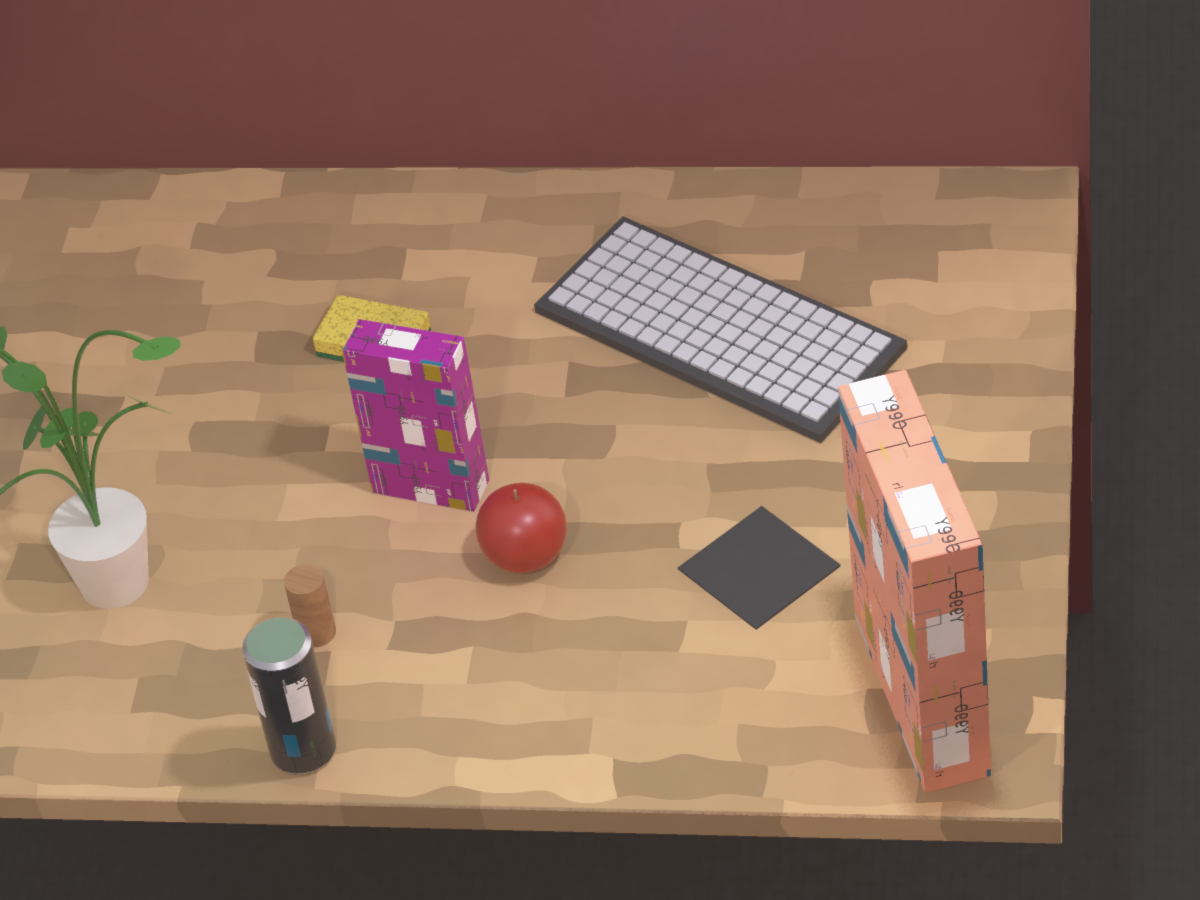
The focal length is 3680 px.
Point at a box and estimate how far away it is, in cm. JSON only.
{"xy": [916, 580], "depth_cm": 262.3}
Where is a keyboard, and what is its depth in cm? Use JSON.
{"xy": [719, 327], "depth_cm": 314.3}
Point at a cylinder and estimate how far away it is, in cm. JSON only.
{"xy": [310, 602], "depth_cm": 292.3}
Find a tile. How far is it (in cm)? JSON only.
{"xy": [759, 567], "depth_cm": 297.0}
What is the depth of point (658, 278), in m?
3.19
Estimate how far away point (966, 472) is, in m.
3.02
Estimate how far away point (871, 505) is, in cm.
271.6
